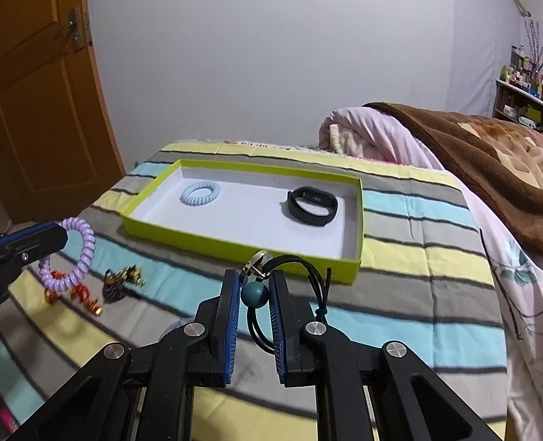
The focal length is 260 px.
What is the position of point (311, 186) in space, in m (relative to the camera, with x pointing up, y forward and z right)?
(0.047, 0.359, 0.055)

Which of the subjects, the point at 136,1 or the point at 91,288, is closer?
the point at 91,288

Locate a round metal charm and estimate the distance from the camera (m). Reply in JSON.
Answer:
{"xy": [255, 263], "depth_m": 0.125}

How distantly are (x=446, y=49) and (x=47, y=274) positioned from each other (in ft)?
6.645

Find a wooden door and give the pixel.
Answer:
(31, 75)

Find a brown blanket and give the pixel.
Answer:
[509,164]

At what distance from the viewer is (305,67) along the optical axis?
117.0 centimetres

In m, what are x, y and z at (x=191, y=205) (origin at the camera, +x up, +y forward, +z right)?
(0.020, 0.347, -0.109)

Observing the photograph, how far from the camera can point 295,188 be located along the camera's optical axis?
36.8 cm

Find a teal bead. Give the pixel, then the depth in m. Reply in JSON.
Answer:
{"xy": [255, 294], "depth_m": 0.109}

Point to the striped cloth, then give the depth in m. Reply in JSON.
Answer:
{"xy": [403, 267], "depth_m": 0.256}

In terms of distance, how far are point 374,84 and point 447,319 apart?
4.742 ft

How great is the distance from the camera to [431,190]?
35.9 centimetres

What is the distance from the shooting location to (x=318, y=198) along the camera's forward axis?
33.6 centimetres

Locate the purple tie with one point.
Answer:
[75,259]

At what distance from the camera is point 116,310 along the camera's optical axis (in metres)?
0.219

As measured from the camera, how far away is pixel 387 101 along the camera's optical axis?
4.426ft

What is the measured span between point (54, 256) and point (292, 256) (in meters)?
0.339

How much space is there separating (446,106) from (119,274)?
2.022 meters

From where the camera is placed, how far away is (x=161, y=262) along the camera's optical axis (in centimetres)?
27.1

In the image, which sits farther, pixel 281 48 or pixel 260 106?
pixel 260 106

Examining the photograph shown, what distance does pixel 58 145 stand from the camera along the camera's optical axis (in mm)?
866

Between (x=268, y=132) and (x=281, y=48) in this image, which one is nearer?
(x=281, y=48)
